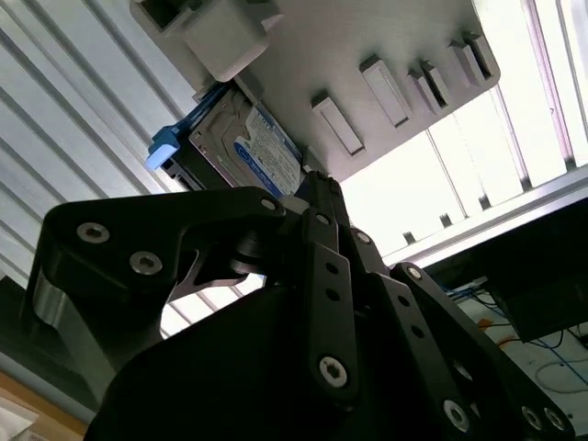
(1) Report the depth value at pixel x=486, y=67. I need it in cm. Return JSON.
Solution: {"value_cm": 26.4}
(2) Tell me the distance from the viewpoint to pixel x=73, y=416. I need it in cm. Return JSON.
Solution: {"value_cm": 66.9}
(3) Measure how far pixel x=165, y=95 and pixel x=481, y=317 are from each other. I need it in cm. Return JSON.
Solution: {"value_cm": 139.3}
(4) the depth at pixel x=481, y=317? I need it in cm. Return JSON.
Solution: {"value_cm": 133.9}
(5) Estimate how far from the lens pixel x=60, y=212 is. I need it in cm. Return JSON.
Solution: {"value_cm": 7.9}
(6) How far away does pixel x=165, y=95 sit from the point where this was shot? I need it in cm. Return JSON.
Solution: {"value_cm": 30.8}
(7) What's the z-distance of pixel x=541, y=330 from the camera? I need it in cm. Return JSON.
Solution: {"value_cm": 108.5}
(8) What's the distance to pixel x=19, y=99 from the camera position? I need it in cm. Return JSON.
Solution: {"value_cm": 31.4}
